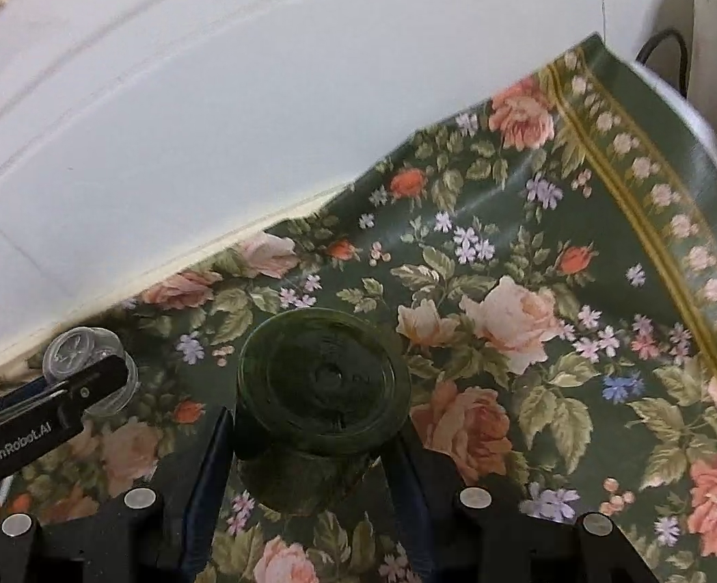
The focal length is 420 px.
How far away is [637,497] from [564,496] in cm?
3.9

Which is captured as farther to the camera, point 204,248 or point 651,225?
point 204,248

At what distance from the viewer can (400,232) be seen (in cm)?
26.6

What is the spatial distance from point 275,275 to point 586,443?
0.212m

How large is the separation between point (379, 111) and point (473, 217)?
87 millimetres

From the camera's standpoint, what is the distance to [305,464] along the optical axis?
0.302 feet

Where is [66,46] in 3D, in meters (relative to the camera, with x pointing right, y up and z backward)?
(-0.138, 0.126, -0.143)

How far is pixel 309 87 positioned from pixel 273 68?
0.023 metres

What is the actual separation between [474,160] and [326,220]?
10.0cm

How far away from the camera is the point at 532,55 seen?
0.703 ft

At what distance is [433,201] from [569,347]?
0.399ft

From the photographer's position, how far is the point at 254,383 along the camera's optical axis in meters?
0.095

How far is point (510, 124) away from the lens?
0.758 ft

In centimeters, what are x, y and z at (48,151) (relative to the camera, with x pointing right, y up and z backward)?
(-17.1, 8.3, -17.9)

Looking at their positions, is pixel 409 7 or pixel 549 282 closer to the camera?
pixel 409 7

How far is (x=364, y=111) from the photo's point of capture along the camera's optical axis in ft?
0.730

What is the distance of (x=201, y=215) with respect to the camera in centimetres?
24.5

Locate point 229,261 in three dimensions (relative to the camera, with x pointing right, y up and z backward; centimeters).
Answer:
(-8.1, 1.9, -25.4)

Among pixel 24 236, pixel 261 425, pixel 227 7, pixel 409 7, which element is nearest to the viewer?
pixel 261 425

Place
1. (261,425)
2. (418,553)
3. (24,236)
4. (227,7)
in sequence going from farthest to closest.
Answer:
(24,236) → (227,7) → (261,425) → (418,553)

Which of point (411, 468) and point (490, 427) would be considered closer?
point (411, 468)

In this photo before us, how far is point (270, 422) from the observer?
9.0cm

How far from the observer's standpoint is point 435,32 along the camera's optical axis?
0.641 ft
